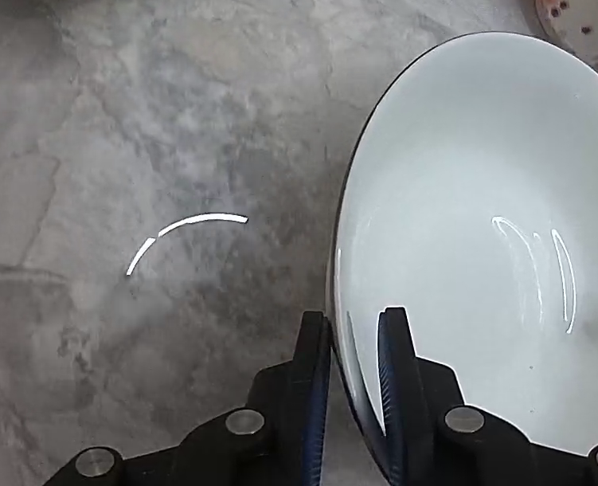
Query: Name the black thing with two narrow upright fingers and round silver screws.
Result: It is a robotic gripper.
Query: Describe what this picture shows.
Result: A black gripper straddles the rim of a glossy white dish on a grey marbled surface, with part of a speckled item visible in the top right corner.
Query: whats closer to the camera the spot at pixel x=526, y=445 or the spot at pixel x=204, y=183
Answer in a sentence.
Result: From the camera's viewpoint, the closer of the spot at pixel x=526, y=445 and the spot at pixel x=204, y=183 is the spot at pixel x=526, y=445.
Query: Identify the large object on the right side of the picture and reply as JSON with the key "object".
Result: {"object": "white dish"}
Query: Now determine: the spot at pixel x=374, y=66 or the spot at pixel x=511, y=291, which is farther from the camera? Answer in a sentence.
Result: Of the spot at pixel x=374, y=66 and the spot at pixel x=511, y=291, the more distant from the viewpoint is the spot at pixel x=374, y=66.
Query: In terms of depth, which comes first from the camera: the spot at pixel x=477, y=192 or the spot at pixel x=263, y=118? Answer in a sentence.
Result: Of the spot at pixel x=477, y=192 and the spot at pixel x=263, y=118, nearest the camera position is the spot at pixel x=477, y=192.
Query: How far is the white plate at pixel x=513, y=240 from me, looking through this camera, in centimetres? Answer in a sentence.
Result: The white plate at pixel x=513, y=240 sits 16.2 centimetres from the camera.
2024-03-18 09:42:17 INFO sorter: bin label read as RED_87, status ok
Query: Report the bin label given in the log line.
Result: RED_87
